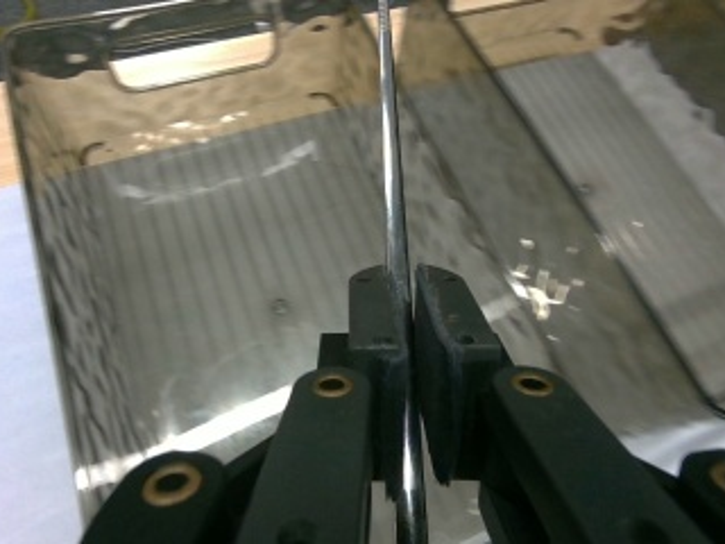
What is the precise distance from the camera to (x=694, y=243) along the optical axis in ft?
0.95

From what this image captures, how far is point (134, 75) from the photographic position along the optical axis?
0.25 m

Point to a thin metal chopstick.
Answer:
[390,171]

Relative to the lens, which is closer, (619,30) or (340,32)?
(340,32)

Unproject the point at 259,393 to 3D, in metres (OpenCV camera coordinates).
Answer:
(-0.047, 0.055, 0.223)

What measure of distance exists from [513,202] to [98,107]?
8.54 inches

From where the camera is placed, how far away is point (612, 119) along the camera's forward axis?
325 mm

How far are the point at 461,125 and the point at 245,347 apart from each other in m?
0.16

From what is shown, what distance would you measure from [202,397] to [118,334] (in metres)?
0.05

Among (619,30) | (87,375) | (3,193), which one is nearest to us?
(87,375)

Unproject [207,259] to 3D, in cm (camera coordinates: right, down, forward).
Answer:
(-7.8, -0.6, 24.8)

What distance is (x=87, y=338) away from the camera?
0.590ft

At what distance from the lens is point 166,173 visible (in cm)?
26.8

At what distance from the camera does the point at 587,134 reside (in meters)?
0.32

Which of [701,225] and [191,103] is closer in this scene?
[191,103]

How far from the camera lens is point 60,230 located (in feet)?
0.62

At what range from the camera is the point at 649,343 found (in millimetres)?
183

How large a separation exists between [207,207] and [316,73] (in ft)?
0.33
